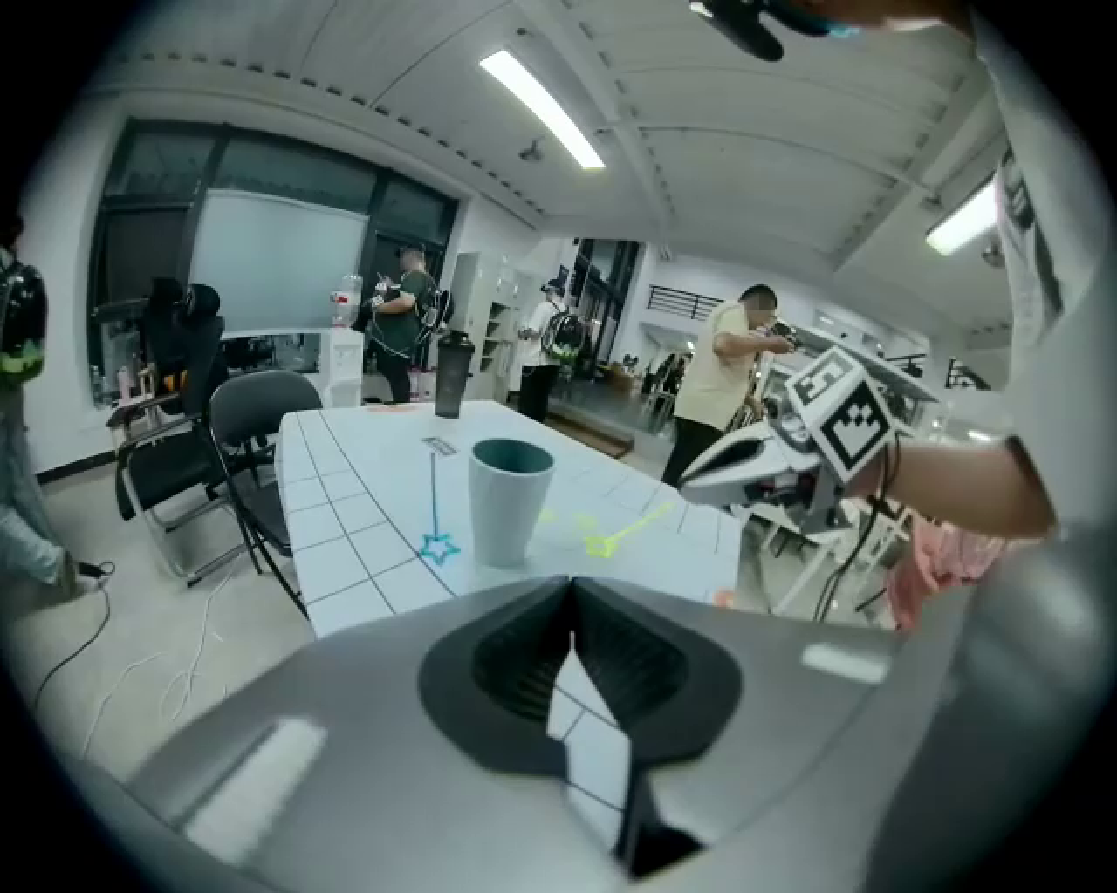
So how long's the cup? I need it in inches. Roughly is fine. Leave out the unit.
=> 5
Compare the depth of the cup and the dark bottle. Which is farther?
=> dark bottle
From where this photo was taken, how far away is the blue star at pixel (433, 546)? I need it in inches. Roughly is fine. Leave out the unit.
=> 10
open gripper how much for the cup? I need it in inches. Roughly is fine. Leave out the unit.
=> 3
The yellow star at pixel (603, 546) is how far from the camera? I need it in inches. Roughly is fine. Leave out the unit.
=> 13
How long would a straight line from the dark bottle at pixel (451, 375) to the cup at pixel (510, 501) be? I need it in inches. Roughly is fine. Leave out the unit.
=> 19
